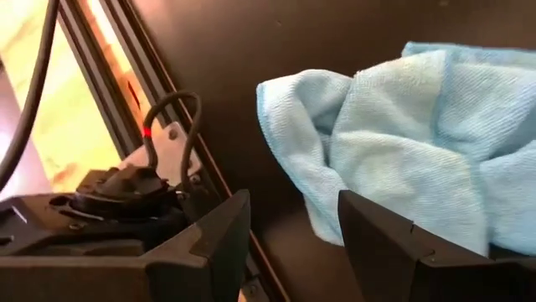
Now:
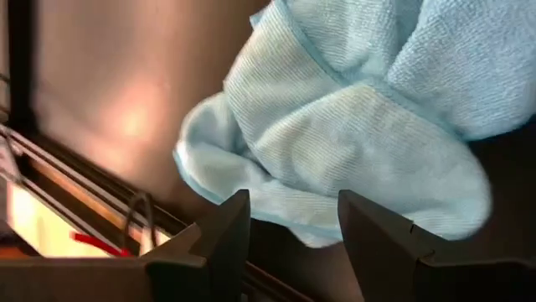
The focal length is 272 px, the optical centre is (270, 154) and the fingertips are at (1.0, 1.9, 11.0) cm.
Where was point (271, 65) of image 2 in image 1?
[405, 91]
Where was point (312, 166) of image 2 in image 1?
[372, 181]
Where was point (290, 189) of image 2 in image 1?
[343, 183]
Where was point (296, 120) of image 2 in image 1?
[389, 142]
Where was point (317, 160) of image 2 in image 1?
[380, 181]
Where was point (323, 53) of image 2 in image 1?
[442, 113]
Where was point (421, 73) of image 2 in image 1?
[505, 180]
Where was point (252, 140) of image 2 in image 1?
[340, 129]
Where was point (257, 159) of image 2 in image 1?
[329, 144]
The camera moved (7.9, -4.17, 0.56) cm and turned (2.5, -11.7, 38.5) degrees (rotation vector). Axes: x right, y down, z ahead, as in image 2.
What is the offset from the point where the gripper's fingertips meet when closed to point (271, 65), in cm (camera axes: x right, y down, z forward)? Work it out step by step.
In image 1: (405, 91)
Lens distortion: small
Corrected for the turn = (405, 91) rotated by (-2.5, 11.7, -38.5) degrees = (400, 1)
Shift in x = 400 − 271 = 129 px
Pixels from centre = 400 − 270 = 130 px
Depth = (focal length × move right − pixels from centre × move ahead) ÷ shift = (272 × 7.9 − 130 × 0.56) ÷ 129 = (2148.8 − 72.8) ÷ 129 = 2076 ÷ 129 = 16.1 cm
Right of the camera = (x − centre x) × depth ÷ focal length = (271 − 270) × 16.1 ÷ 272 = 0.1 cm
Down from the camera = (y − centre y) × depth ÷ focal length = (65 − 154) × 16.1 ÷ 272 = -5.3 cm
From the fingertips = (right, down, depth) − fingertips = (0.1, -5.3, 16.1) − (1.0, 1.9, 11.0) = (-0.9, -7.2, 5.1) cm
If I closed now, would that point be between the fingertips? no
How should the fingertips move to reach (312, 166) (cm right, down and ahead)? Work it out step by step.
In image 1: (372, 181)
Lens distortion: small
Corrected for the turn = (372, 181) rotated by (-2.5, 11.7, -38.5) degrees = (435, 99)
Shift in x = 435 − 312 = 123 px
Pixels from centre = 435 − 270 = 165 px
Depth = (focal length × move right − pixels from centre × move ahead) ÷ shift = (272 × 7.9 − 165 × 0.56) ÷ 123 = (2148.8 − 92.4) ÷ 123 = 2056.4 ÷ 123 = 16.7 cm
Right of the camera = (x − centre x) × depth ÷ focal length = (312 − 270) × 16.7 ÷ 272 = 2.6 cm
Down from the camera = (y − centre y) × depth ÷ focal length = (166 − 154) × 16.7 ÷ 272 = 0.7 cm
From the fingertips = (right, down, depth) − fingertips = (2.6, 0.7, 16.7) − (1.0, 1.9, 11.0) = (1.6, -1.2, 5.7) cm
If I closed now, would that point be between the fingertips? no
